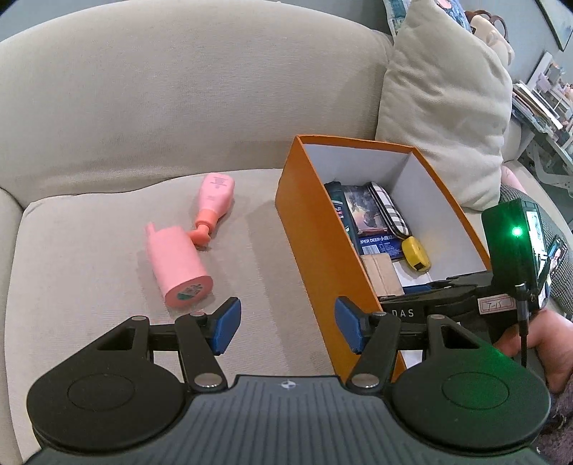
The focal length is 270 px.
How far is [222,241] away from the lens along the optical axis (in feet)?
1.045

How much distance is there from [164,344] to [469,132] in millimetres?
577

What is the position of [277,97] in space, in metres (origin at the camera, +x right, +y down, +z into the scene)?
(-0.019, -0.217, 0.371)

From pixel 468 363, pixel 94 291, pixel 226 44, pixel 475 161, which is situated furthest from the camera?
pixel 475 161

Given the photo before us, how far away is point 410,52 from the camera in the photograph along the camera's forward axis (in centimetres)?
33.1

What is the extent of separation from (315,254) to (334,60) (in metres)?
0.330

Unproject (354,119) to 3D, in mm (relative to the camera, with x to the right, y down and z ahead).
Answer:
(117, -217, 442)

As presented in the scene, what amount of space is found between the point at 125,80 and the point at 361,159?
1.133 feet

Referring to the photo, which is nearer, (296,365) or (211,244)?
(296,365)

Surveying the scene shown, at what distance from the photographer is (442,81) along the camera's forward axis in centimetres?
34.4

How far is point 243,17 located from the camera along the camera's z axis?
0.285 metres

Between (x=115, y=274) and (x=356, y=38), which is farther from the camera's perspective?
(x=356, y=38)

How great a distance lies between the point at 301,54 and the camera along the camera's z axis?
0.347 meters

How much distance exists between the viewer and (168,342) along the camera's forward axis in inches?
3.44

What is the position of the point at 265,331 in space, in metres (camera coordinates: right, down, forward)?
(-0.025, 0.097, 0.273)

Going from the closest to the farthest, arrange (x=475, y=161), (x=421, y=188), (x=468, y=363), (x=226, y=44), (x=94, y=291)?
(x=468, y=363), (x=94, y=291), (x=226, y=44), (x=421, y=188), (x=475, y=161)

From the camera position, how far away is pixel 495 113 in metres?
0.399

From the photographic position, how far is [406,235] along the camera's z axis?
355 millimetres

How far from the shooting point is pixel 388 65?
38.0 centimetres

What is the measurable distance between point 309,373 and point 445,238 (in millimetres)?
251

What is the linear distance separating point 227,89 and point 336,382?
385mm

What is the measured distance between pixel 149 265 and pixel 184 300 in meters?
0.072
